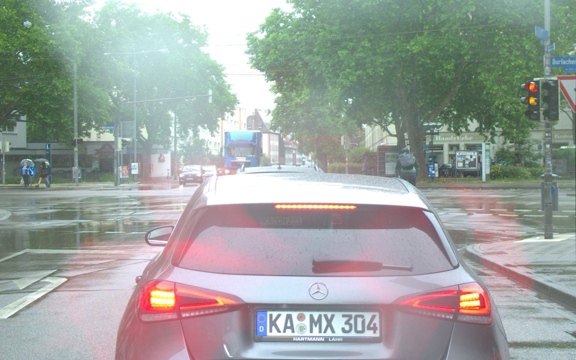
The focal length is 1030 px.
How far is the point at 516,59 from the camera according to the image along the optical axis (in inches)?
2571

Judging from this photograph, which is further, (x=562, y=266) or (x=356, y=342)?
(x=562, y=266)

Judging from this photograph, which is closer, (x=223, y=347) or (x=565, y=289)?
(x=223, y=347)

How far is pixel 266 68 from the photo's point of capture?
2685 inches

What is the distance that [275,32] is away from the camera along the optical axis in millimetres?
66386

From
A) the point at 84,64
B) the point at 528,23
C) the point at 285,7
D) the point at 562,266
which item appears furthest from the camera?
the point at 84,64

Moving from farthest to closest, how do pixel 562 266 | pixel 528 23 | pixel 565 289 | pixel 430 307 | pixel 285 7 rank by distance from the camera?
pixel 285 7, pixel 528 23, pixel 562 266, pixel 565 289, pixel 430 307

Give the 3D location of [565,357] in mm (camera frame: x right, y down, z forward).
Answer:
(2230, 1430, 8188)

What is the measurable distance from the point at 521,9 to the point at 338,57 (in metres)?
11.0

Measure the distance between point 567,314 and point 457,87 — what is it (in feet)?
209

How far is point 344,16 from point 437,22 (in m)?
11.8

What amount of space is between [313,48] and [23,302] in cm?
5289

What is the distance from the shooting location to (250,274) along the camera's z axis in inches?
166

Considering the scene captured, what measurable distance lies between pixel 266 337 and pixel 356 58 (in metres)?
57.0

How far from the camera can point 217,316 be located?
4.22 m

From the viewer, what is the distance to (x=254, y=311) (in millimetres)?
4206

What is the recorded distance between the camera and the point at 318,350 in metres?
4.18

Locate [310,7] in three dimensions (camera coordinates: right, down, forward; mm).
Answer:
(1591, -10713, 65527)

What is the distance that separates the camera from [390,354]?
414 centimetres

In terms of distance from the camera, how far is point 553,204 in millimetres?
20649

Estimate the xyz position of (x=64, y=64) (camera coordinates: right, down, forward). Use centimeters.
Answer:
(-1724, -866, 7994)

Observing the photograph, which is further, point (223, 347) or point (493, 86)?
point (493, 86)

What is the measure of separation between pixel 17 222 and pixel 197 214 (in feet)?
77.2
